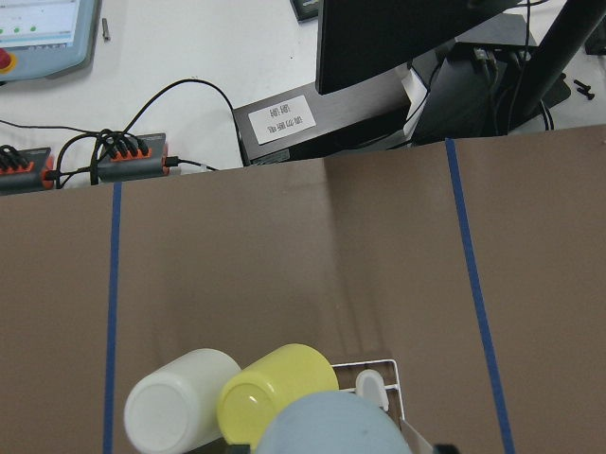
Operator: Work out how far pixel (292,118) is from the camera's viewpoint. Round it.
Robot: 0.58 m
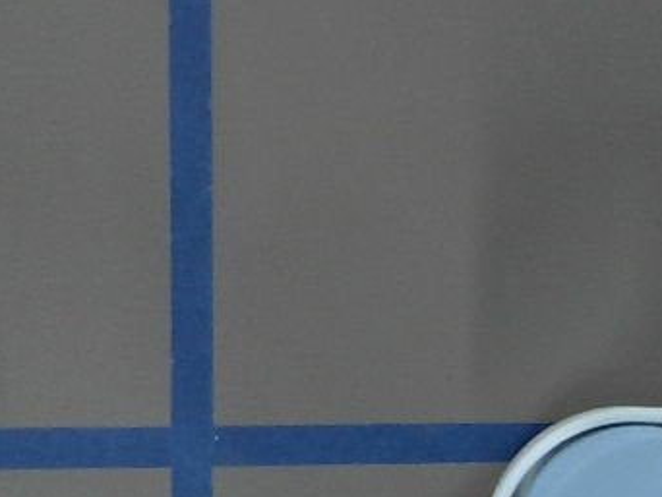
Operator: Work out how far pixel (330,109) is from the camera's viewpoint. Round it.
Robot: 0.21 m
